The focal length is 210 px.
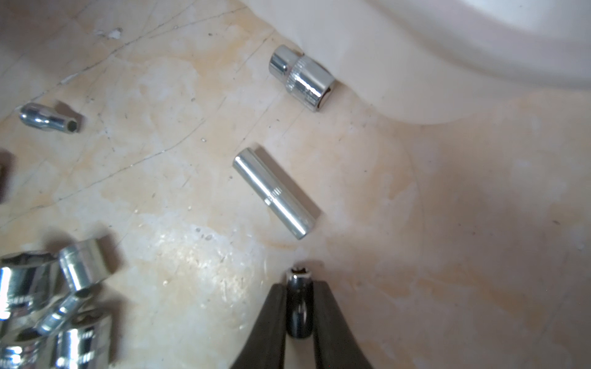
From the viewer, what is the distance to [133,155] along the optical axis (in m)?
0.107

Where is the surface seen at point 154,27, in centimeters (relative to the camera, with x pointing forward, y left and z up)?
(11.1, 7.6, 7.7)

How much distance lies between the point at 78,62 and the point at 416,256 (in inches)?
7.86

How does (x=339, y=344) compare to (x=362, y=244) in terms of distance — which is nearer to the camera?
(x=339, y=344)

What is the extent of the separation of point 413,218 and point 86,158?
0.557 ft

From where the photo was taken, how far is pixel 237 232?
103 millimetres

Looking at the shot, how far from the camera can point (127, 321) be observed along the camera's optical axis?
0.333 feet

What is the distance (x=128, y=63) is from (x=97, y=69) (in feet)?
0.056

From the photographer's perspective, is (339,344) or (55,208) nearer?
(339,344)

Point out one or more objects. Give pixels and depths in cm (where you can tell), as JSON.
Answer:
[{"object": "long socket", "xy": [277, 192], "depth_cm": 9.5}, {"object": "small dark-looking socket", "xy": [299, 313], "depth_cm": 8.8}, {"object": "storage box", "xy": [479, 47]}, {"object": "desktop", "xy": [448, 224], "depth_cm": 10.2}]

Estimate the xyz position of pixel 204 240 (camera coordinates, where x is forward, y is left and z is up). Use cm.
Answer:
(10.3, 4.6, -2.7)

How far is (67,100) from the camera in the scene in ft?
0.359

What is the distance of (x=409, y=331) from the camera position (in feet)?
0.325

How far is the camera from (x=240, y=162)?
96 mm

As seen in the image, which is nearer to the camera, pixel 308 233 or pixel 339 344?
pixel 339 344

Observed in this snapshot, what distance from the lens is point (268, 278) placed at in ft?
0.333

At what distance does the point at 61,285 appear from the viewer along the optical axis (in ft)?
0.330

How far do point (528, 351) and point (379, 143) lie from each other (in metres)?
0.115
